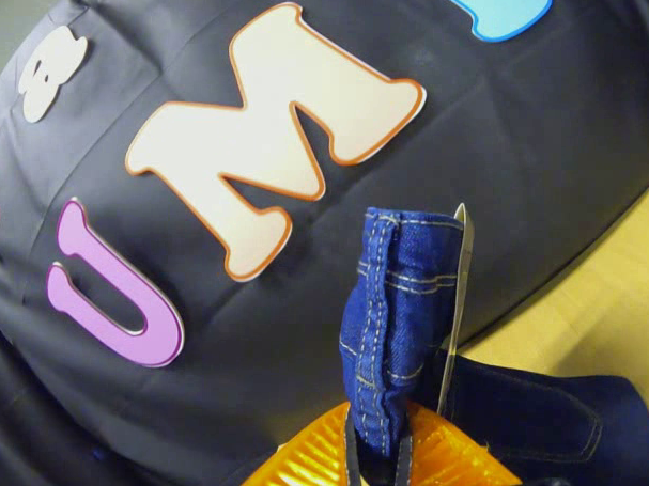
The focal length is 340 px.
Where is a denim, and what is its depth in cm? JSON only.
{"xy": [399, 309], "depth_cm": 9.8}
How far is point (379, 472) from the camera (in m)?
0.096
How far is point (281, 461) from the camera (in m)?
0.083
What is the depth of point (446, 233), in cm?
9.9
